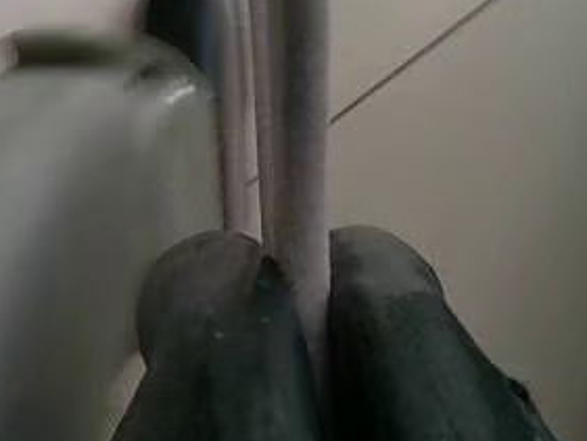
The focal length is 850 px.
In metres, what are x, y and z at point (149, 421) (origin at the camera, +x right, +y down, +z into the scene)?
(-0.011, 0.015, 0.063)

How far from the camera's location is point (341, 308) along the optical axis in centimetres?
7.8

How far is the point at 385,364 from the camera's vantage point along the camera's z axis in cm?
7.0

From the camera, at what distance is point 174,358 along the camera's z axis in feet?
0.217

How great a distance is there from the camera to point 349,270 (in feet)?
0.265

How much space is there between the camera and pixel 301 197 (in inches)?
3.08

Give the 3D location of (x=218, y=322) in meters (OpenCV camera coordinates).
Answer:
(-0.006, 0.008, 0.068)

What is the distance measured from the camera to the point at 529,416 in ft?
0.227

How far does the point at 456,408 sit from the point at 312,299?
0.020 m

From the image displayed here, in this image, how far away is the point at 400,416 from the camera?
6.6 centimetres

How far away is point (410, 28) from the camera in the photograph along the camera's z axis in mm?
620

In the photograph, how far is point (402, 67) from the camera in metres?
0.630

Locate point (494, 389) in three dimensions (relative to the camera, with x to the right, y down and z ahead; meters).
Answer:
(0.015, 0.013, 0.069)
